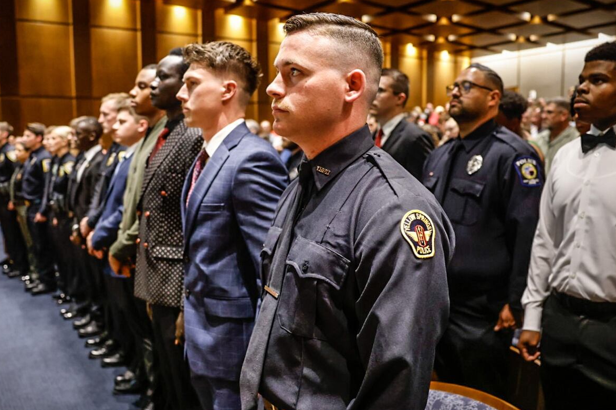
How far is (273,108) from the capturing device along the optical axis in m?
1.10

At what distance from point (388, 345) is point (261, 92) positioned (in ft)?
39.1

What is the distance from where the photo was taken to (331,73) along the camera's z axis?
1.04m

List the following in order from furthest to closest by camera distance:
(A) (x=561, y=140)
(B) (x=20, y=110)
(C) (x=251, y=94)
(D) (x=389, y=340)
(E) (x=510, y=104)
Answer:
(B) (x=20, y=110), (A) (x=561, y=140), (E) (x=510, y=104), (C) (x=251, y=94), (D) (x=389, y=340)

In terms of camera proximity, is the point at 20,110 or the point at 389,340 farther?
the point at 20,110

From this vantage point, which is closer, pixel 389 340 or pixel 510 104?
pixel 389 340

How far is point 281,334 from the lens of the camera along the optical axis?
39.8 inches

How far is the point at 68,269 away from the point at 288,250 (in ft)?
14.4

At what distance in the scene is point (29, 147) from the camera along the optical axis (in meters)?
5.72

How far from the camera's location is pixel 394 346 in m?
0.85

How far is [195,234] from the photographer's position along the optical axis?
1.74m

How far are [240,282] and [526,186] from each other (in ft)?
3.97

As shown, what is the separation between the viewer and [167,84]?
91.7 inches

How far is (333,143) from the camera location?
108 cm

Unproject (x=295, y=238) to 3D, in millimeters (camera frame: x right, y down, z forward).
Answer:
(-25, 70, 1062)

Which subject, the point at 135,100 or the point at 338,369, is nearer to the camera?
the point at 338,369

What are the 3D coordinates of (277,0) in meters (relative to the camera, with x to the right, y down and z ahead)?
(-0.59, -3.92, 9.96)

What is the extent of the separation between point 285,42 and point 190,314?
1.04 meters

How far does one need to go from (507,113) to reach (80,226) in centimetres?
289

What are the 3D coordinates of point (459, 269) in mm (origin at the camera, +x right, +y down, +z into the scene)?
(618, 264, 2111)

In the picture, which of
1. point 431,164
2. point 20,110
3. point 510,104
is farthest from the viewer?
point 20,110

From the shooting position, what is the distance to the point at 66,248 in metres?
4.63

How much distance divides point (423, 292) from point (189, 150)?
59.7 inches
